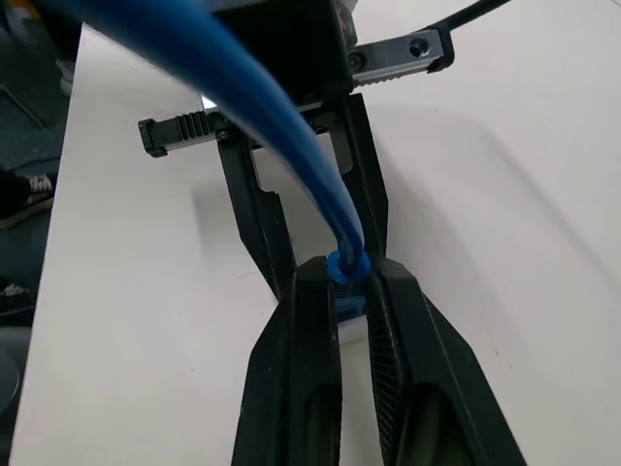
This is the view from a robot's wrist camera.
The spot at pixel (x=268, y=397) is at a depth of 5.9 cm.
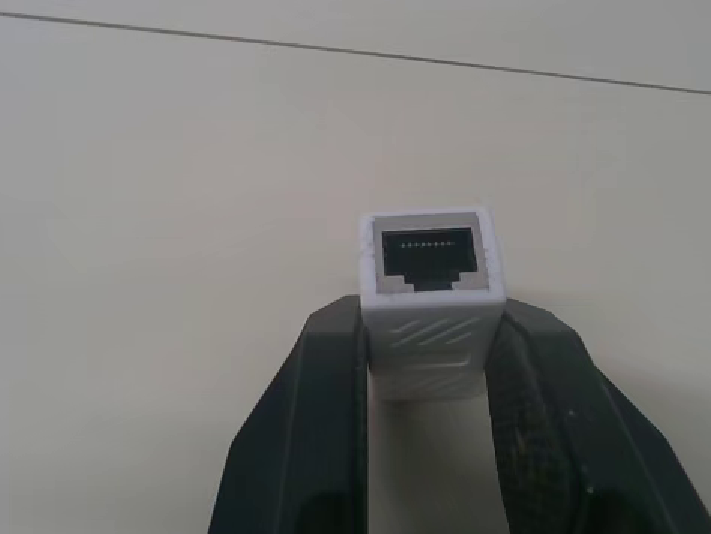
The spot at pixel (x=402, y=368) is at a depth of 9.5 cm.
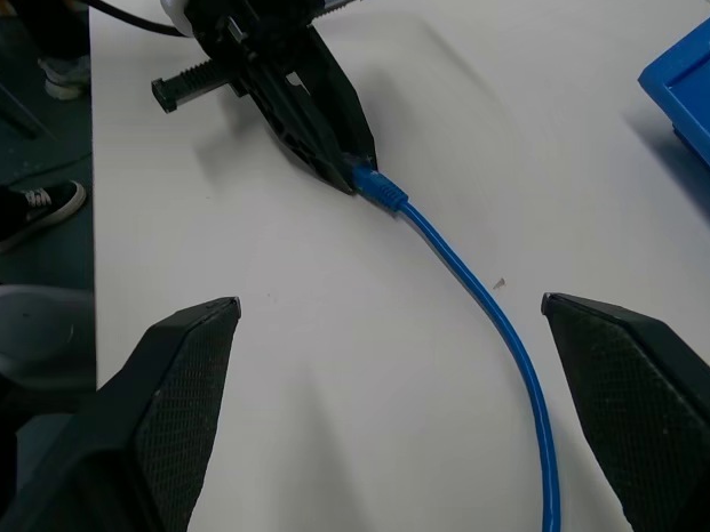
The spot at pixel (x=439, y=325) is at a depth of 18.1 cm.
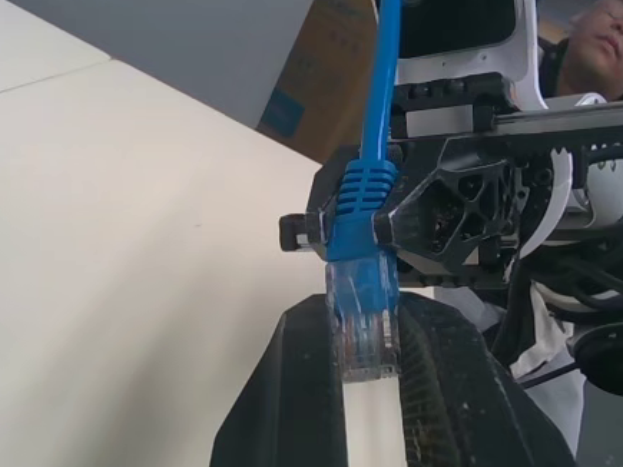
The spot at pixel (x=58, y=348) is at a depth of 25.4 cm.
